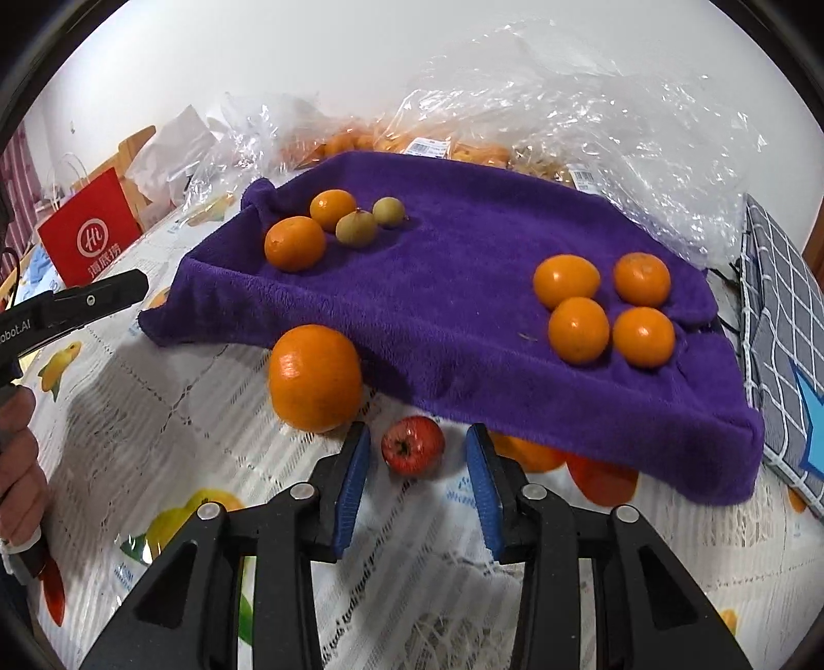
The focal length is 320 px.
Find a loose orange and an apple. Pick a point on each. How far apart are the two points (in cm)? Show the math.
Loose orange: pixel (315, 377), depth ≈ 10.4 cm
Apple: pixel (413, 446), depth ≈ 10.8 cm
Difference in the image plane ≈ 4.1 cm
Depth difference = 10.8 - 10.4 = 0.4 cm
Total distance = √(difference in the image plane² + depth difference²) = √(4.1² + 0.4²) = 4.1 cm
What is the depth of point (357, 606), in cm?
8.4
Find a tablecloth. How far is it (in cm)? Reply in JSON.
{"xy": [216, 412], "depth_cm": 13.1}
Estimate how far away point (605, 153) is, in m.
0.219
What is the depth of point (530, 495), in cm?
7.5
